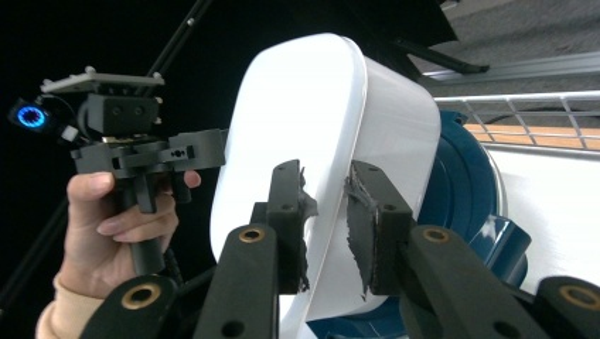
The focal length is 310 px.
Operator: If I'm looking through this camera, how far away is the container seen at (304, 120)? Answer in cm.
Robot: around 12.1 centimeters
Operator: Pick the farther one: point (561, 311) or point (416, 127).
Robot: point (416, 127)
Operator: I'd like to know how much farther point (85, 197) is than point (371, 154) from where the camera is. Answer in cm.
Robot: around 10.2 centimeters
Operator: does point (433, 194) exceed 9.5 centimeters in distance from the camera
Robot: yes
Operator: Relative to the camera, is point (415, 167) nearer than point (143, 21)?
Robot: yes
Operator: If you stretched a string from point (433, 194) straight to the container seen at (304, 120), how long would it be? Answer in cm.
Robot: around 8.7 centimeters
